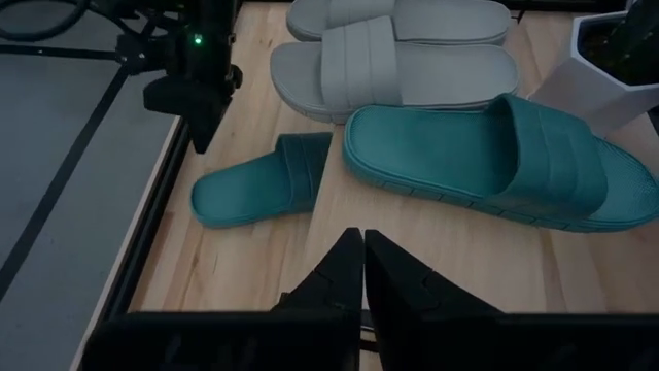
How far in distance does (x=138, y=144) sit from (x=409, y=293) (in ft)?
5.938

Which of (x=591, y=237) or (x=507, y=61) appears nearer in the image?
(x=507, y=61)

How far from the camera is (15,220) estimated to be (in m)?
1.412

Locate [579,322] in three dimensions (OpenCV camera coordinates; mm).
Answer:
(26, 14, 35)

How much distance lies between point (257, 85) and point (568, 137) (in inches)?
18.55

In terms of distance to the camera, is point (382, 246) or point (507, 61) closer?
point (382, 246)

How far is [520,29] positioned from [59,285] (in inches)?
66.64

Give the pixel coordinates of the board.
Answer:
(415, 249)

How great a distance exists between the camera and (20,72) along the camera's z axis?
6.282ft

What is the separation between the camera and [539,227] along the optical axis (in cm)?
28.6

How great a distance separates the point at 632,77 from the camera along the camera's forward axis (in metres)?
0.398

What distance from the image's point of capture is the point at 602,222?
261 millimetres

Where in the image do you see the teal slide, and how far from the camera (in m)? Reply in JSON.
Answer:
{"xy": [211, 196], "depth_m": 0.449}

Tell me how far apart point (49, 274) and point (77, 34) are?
1759 millimetres

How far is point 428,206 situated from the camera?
0.301 m

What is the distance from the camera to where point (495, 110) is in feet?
0.978

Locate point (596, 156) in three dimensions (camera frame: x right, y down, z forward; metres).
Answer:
(0.210, -0.026, 0.261)

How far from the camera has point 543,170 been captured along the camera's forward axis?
0.245 meters

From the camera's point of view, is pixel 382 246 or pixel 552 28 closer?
pixel 382 246
